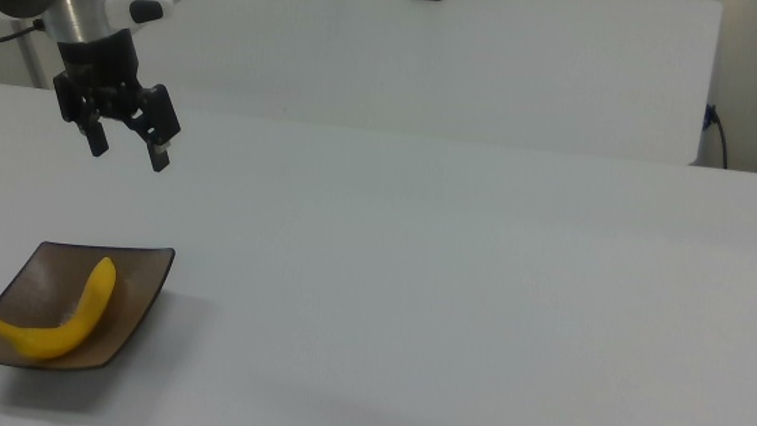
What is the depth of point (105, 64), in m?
0.849
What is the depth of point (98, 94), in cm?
90.0
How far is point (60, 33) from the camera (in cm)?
82.3
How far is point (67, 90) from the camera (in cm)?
92.4
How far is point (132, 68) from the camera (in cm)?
87.7
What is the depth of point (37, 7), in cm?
73.4
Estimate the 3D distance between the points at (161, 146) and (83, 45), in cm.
13.8
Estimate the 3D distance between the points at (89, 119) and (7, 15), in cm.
21.9
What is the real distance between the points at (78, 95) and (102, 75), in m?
0.107
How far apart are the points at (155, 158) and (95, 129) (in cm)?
9.4
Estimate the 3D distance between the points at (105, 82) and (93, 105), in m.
0.054
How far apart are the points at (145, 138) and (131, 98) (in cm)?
4.7
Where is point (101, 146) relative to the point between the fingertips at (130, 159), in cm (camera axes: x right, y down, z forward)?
-3.7, -1.6, 1.6
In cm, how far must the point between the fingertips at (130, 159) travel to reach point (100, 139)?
4.7
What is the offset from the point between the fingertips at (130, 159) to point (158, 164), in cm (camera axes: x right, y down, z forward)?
4.0, 0.5, -3.3
